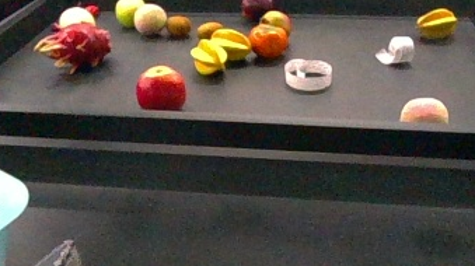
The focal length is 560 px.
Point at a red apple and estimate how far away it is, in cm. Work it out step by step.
Pixel: (160, 84)
Edges: (136, 88), (185, 88)
Apparent size = 185 - 136 = 49 px
Physical size ~ 9.1 cm
Distance from the camera = focal length * physical size / apparent size = 560 * 9.1 / 49 = 104.0 cm
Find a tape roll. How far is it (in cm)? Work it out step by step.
Pixel: (306, 74)
Edges: (286, 75), (331, 75)
Apparent size = 331 - 286 = 45 px
Physical size ~ 9.2 cm
Distance from the camera = focal length * physical size / apparent size = 560 * 9.2 / 45 = 114.5 cm
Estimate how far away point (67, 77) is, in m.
1.212
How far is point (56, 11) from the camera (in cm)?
154.2
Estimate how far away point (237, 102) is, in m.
1.096
